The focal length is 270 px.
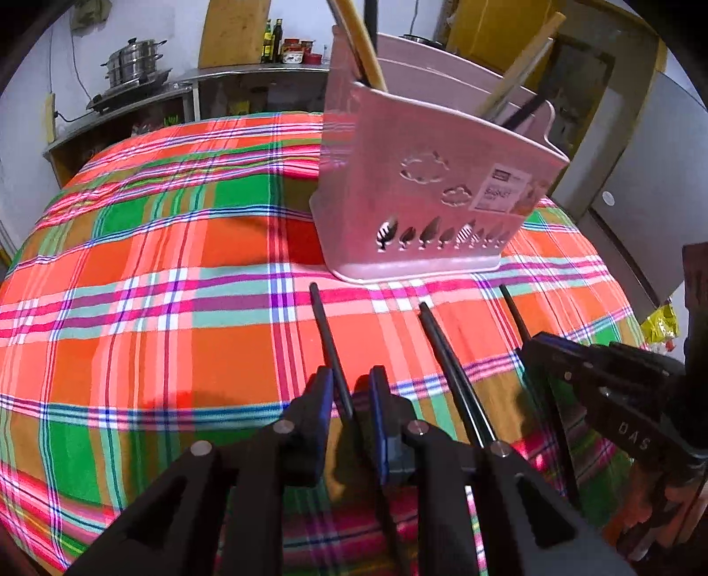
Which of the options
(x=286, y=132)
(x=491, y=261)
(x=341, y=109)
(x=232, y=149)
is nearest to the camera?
(x=341, y=109)

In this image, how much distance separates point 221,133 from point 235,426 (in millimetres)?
372

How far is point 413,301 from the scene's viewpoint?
16.2cm

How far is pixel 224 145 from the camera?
263 mm

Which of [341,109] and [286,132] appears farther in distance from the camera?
[286,132]

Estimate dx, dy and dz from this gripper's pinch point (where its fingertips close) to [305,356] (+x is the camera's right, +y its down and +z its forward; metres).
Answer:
(-0.021, -0.009, 0.001)

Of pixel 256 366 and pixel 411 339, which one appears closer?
pixel 256 366

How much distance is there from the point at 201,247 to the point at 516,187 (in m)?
0.199

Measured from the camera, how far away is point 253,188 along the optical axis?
192 millimetres

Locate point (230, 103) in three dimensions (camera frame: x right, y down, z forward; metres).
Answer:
(-0.584, -0.982, 0.963)

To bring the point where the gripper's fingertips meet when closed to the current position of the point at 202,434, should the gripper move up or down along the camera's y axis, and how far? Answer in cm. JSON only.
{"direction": "down", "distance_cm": 2.4}

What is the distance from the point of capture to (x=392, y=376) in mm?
132

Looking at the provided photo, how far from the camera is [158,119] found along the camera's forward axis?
0.689 metres

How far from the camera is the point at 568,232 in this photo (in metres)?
0.269

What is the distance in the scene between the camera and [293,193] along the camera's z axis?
0.199 metres

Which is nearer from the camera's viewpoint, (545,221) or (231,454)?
(231,454)

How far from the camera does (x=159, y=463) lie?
85 millimetres

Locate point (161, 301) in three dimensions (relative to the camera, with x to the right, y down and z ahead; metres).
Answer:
(-0.108, -0.001, 0.129)

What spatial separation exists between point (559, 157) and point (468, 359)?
5.41 inches

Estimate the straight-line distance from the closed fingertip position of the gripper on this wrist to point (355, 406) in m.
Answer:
0.016

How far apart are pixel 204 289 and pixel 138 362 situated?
0.057m

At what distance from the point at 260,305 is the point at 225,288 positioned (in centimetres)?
2.4

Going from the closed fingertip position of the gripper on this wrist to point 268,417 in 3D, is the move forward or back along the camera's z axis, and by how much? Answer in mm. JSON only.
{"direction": "back", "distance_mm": 19}

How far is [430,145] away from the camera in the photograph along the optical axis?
3.84 inches

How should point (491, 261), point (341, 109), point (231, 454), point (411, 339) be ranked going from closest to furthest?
point (231, 454), point (341, 109), point (411, 339), point (491, 261)

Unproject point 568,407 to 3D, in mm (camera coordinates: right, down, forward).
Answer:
(152, 71, 133)

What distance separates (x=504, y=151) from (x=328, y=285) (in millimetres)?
123
